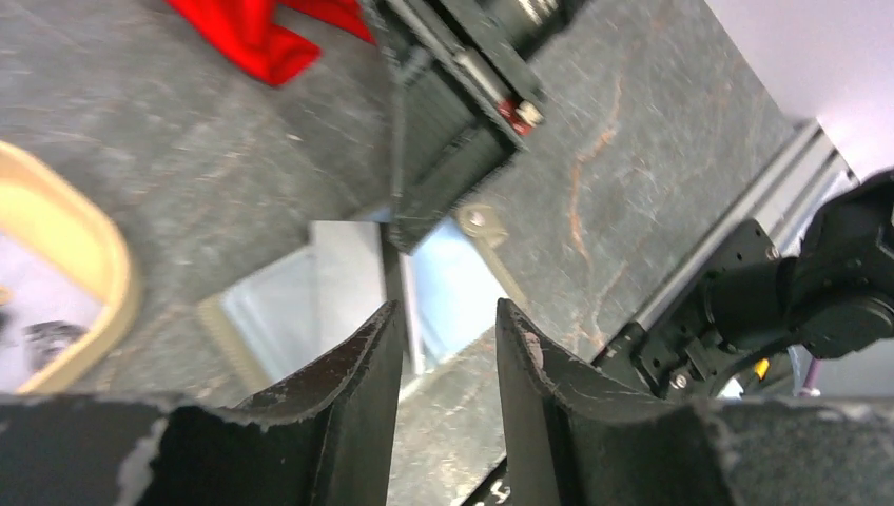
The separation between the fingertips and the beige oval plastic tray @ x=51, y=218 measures 19.3 cm.
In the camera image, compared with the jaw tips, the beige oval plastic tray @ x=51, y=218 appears higher.
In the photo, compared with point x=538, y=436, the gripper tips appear higher.
